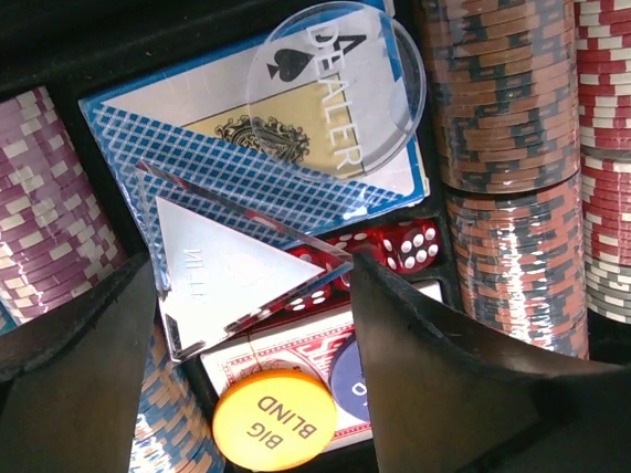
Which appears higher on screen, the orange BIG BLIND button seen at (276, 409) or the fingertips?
In the image, the fingertips appear higher than the orange BIG BLIND button seen at (276, 409).
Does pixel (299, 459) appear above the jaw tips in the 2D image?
No.
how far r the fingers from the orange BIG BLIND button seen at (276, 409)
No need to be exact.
Estimated at 7 centimeters.
